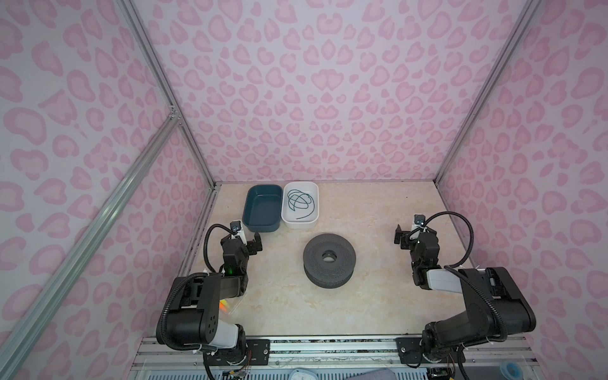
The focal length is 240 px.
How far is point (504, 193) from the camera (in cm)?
85.8
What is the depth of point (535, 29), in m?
0.72
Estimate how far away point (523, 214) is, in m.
0.79
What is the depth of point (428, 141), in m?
1.09
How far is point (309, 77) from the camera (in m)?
0.88
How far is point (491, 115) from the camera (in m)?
0.90
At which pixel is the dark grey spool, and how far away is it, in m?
(329, 259), 0.948 m
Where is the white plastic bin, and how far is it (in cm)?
(300, 202), 109.5 cm
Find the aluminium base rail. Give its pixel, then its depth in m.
(145, 352), 0.769 m
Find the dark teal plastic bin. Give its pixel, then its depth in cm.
(264, 205), 114.1 cm
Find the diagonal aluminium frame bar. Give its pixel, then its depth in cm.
(76, 258), 53.2 cm
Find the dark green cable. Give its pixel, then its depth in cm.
(296, 198), 115.0 cm
